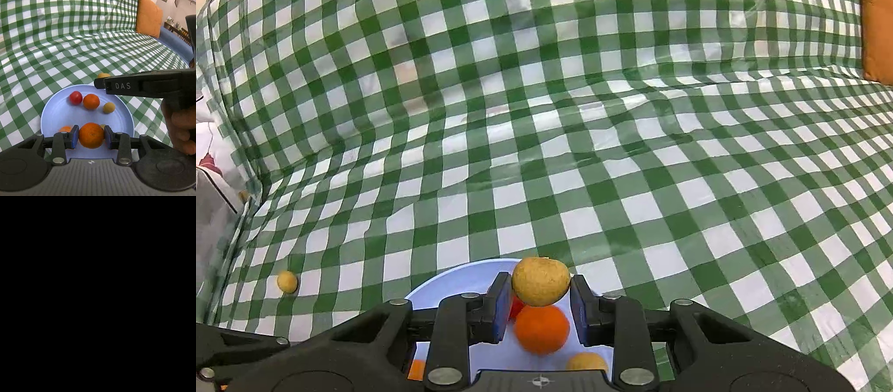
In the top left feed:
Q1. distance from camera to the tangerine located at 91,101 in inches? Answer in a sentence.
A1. It's roughly 9.7 inches from the lens.

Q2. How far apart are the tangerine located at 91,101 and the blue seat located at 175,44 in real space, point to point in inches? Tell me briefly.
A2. roughly 52.5 inches

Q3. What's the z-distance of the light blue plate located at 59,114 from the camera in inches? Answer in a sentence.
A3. I'd estimate 9.2 inches.

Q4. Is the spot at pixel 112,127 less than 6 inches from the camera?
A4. No

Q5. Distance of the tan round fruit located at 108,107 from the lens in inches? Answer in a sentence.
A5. It's about 10.1 inches away.

